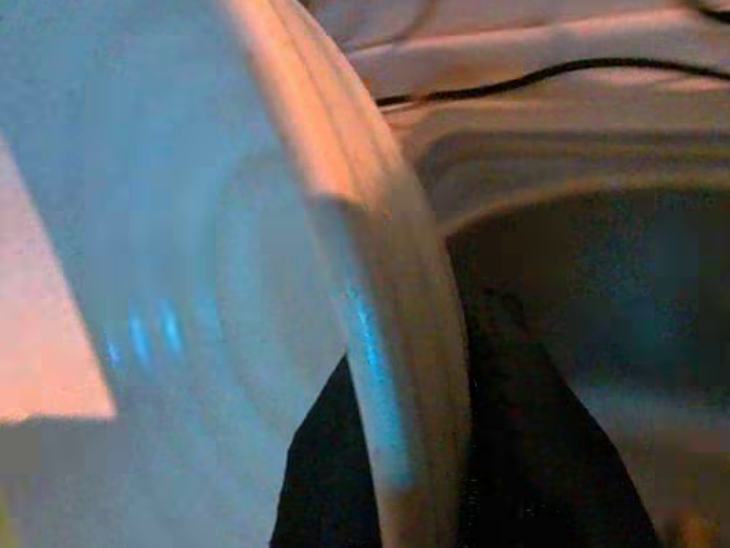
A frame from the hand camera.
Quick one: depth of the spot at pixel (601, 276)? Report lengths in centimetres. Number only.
29.6
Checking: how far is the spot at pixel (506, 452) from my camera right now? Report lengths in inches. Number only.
2.5
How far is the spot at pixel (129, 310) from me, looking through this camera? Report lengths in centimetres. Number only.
16.5
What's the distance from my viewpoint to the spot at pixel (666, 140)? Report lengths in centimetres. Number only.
27.5
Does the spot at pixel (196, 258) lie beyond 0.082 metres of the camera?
Yep
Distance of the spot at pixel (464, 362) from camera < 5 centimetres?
Nope
